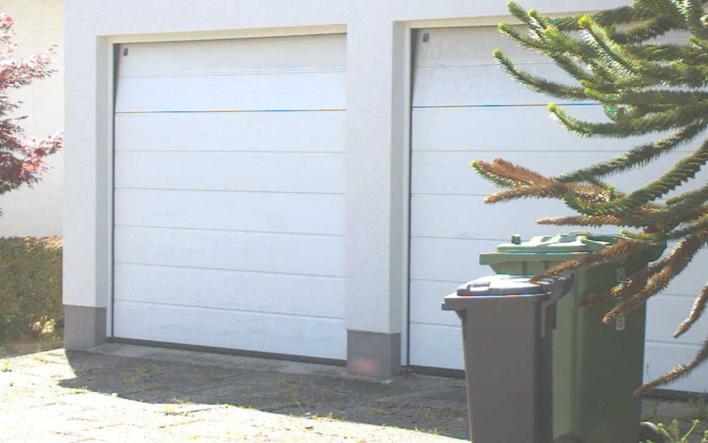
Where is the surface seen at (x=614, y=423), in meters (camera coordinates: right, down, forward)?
(1.16, 0.90, 9.23)

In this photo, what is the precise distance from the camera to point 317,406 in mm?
11869

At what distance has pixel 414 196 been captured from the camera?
12567 millimetres

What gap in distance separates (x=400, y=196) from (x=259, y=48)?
1.68 m

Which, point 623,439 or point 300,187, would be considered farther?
point 300,187

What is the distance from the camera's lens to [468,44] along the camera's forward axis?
40.8 feet

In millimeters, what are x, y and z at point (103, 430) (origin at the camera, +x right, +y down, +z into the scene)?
(-1331, 1104, 10879)

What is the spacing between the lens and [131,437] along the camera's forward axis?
10678mm

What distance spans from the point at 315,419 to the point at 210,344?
267 centimetres

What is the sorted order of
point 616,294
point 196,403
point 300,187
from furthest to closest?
point 300,187 → point 196,403 → point 616,294

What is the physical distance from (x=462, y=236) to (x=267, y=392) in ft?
4.91

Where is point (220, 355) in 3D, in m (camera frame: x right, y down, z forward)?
(-0.89, 0.89, 13.70)

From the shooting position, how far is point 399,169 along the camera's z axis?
12.6m

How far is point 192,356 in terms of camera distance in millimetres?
13887

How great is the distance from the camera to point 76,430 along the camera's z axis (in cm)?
1098

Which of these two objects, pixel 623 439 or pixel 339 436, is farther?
pixel 339 436

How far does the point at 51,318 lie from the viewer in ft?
56.7

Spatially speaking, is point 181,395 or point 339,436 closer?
point 339,436

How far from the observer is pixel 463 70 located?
12.4m

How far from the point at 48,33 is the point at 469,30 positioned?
408 inches

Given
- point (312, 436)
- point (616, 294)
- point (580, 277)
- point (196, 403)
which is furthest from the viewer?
point (196, 403)

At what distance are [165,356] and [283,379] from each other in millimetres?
1367

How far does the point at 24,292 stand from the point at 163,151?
10.9 ft
